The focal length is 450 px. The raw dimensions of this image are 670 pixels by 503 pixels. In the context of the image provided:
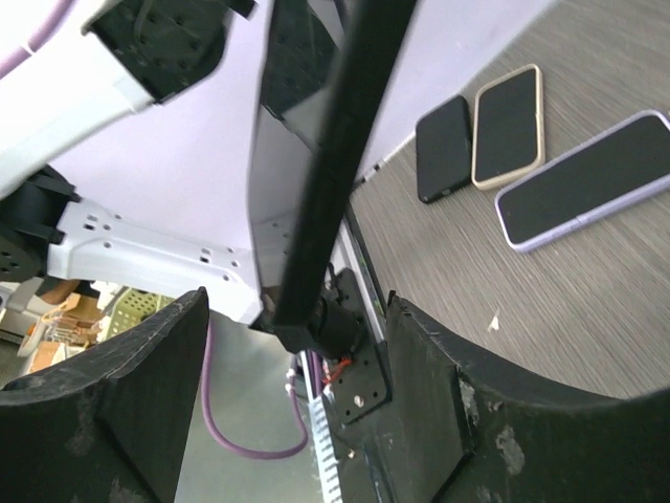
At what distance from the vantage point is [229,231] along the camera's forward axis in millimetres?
798

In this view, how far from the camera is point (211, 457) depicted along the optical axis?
64.3 cm

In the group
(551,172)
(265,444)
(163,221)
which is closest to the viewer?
(551,172)

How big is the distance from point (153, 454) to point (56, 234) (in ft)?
1.088

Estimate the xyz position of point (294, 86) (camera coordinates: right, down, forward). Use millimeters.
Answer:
(-10, -41, 113)

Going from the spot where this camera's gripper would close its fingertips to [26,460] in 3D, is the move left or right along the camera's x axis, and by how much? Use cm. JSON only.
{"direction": "left", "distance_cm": 2.5}

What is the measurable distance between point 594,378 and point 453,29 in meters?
0.497

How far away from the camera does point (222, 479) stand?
0.603m

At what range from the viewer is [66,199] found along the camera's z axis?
1.256ft

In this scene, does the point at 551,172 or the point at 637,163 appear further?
the point at 551,172

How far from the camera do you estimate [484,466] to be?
7.1cm

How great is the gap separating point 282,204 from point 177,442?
67 mm

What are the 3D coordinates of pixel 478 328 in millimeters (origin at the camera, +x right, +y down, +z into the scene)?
(135, 73, 436)

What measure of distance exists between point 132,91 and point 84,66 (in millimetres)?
29

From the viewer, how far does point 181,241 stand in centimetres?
42.5

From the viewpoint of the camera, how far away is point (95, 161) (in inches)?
26.15

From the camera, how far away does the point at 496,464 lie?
6.7 centimetres

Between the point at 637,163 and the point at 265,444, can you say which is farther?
the point at 265,444

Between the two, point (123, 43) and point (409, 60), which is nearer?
point (123, 43)

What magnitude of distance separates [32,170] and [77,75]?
97 mm

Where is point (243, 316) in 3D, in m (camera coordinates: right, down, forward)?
(-0.090, 0.064, 0.439)

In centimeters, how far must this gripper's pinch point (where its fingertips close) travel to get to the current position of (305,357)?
46.3

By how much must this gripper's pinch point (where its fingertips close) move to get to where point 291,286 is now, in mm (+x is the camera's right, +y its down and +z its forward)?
(2, -8, -34)

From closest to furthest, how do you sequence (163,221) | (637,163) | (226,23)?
(226,23), (637,163), (163,221)

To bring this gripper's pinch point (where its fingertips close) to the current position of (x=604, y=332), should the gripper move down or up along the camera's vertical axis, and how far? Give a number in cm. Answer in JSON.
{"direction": "down", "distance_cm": 4.5}

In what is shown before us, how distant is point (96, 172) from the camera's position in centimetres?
67.6

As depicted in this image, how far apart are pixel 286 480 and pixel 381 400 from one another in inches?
6.34
